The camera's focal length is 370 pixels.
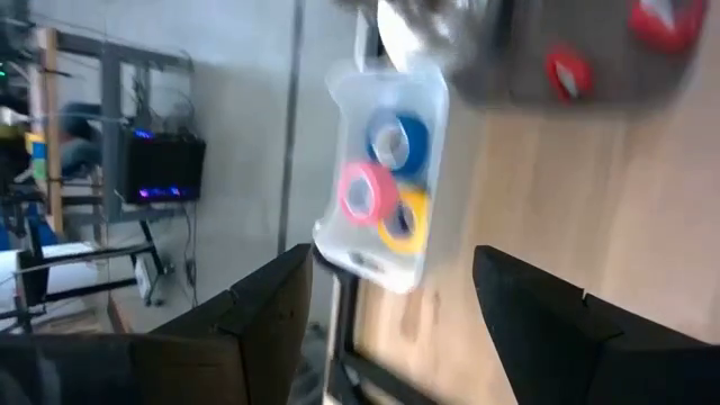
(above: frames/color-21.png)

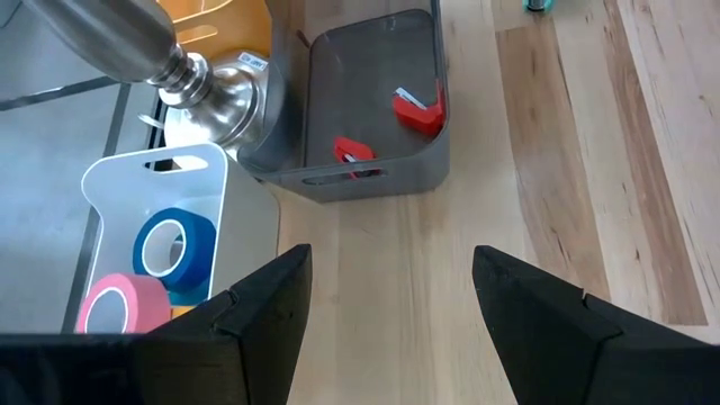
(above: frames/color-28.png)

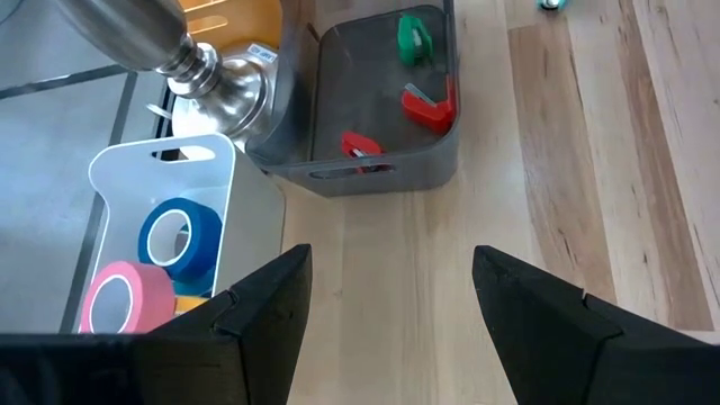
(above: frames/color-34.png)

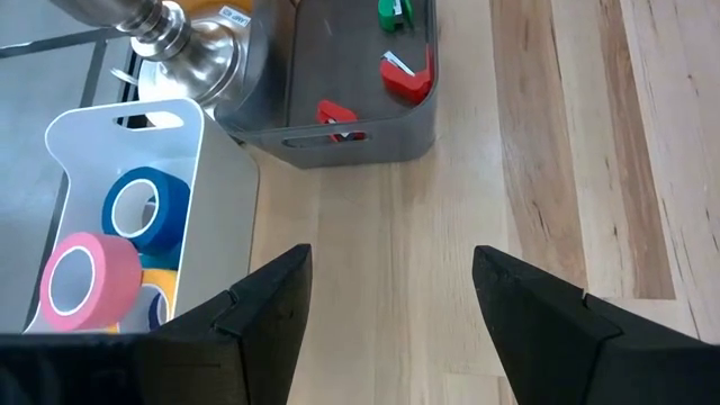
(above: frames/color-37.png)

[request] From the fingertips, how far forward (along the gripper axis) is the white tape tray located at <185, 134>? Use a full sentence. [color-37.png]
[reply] Moving straight along its axis, the tool tip reaches the level of the white tape tray located at <185, 134> after 18.7 cm.
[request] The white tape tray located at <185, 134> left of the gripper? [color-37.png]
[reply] Yes
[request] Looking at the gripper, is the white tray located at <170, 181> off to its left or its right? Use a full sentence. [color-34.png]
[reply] Relative to my fingers, the white tray located at <170, 181> is on my left.
